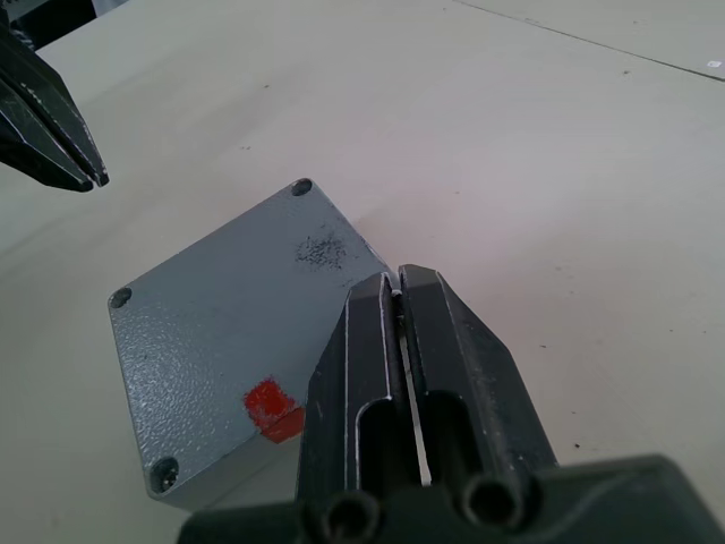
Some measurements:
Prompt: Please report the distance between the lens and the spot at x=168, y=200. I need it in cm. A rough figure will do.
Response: 23 centimeters

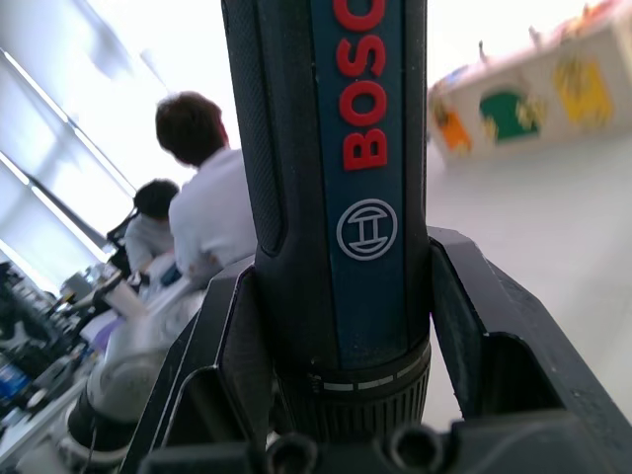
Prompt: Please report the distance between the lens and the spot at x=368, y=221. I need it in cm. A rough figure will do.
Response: 7 centimeters

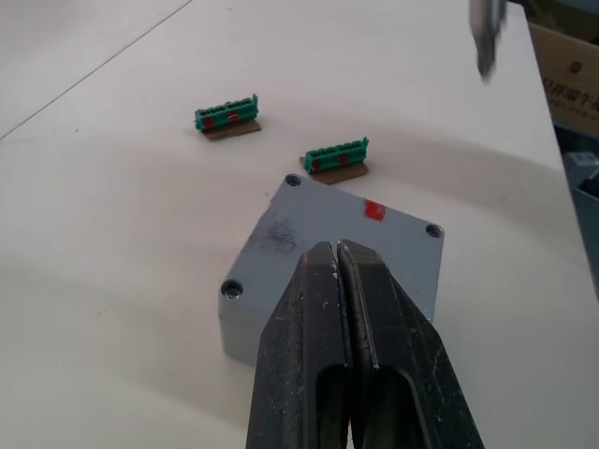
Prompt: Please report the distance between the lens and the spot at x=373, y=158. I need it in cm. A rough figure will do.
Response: 28 centimeters

